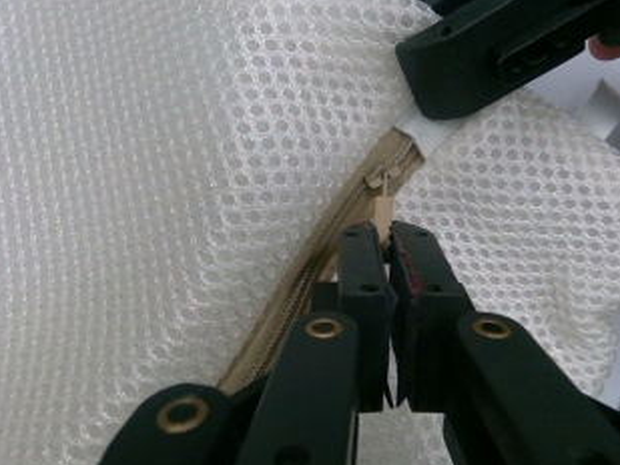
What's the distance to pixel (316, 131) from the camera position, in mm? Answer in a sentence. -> The distance from the camera to pixel (316, 131) is 122 mm.
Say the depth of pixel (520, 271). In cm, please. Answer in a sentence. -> Measured from the camera, pixel (520, 271) is 14.1 cm away.
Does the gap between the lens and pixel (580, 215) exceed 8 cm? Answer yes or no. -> yes
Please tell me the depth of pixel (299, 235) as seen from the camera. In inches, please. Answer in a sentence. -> In this image, the depth of pixel (299, 235) is roughly 4.5 in.
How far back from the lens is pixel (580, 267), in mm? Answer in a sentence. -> From where the picture was taken, pixel (580, 267) is about 134 mm away.
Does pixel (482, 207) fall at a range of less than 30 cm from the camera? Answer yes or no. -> yes
